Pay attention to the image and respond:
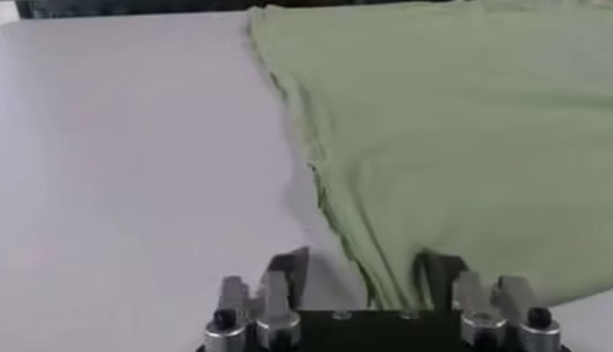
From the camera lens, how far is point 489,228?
25.6 cm

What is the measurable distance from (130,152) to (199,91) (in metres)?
0.086

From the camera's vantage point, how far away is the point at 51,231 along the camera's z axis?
251 millimetres

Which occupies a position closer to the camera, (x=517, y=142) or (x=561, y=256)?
(x=561, y=256)

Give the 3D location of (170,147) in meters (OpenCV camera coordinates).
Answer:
(-0.086, -0.018, 0.309)

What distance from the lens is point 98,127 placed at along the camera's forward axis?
32.7 cm

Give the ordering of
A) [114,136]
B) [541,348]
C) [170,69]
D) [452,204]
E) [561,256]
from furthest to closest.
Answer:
[170,69], [114,136], [452,204], [561,256], [541,348]

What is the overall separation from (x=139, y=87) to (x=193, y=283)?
20.4cm

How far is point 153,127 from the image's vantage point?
0.327 metres

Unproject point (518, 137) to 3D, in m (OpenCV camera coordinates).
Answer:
(0.152, -0.027, 0.328)

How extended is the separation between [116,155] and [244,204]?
0.094m

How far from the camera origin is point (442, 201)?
275mm

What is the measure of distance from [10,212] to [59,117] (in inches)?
3.81

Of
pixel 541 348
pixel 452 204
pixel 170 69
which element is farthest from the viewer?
pixel 170 69

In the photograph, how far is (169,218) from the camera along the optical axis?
257 millimetres

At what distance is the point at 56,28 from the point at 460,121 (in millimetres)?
388

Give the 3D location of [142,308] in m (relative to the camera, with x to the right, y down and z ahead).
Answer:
(-0.071, 0.057, 0.214)

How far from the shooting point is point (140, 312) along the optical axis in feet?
0.697

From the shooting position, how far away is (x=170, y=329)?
206 millimetres

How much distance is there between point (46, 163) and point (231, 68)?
0.538 ft

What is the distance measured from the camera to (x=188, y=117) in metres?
0.338

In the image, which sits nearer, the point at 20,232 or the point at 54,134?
the point at 20,232
